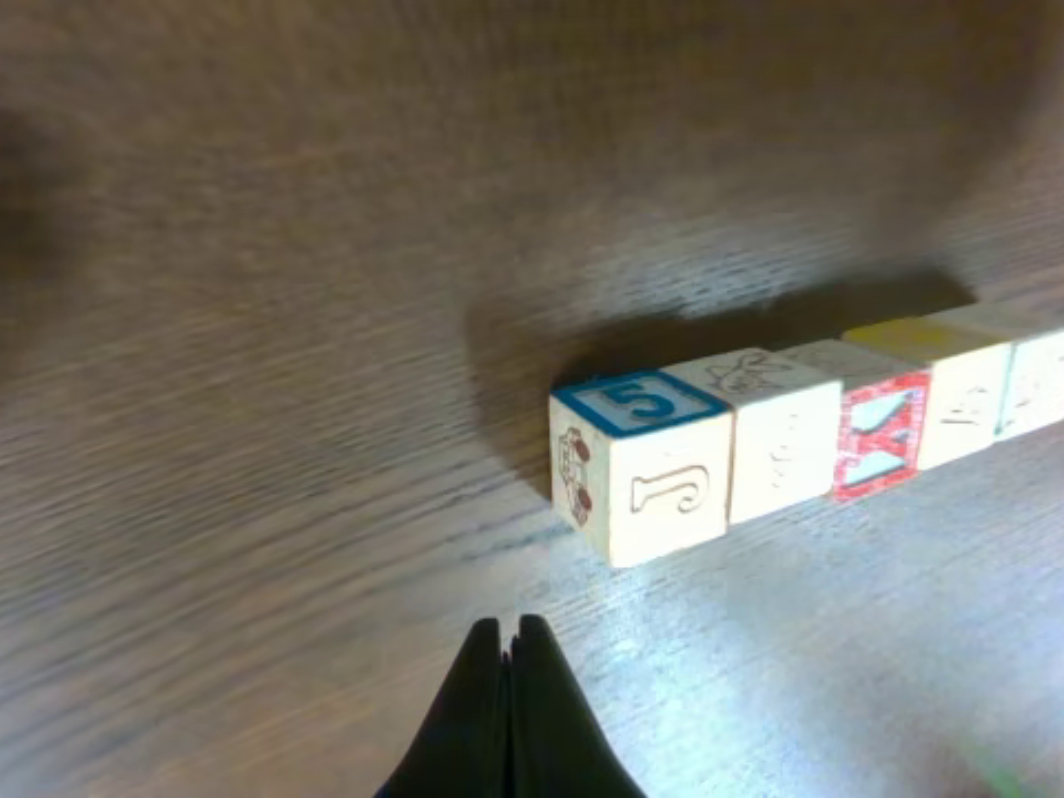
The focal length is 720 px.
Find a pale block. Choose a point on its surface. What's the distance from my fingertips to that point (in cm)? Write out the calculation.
Where the fingertips would meet: pixel (509, 655), depth ≈ 9.5 cm
Pale block: pixel (776, 391), depth ≈ 15.9 cm
Forward = object depth - fingertip depth = 15.9 - 9.5 = 6.4 cm
Right of the fingertips ≈ 5.9 cm
Down from the fingertips ≈ -3.6 cm
Straight-line distance = √(forward² + right² + down²) = √(6.4² + 5.9² + (-3.6)²) = 9.4 cm
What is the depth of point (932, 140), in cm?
19.5
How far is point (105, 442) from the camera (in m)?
0.132
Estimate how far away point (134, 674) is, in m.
0.148
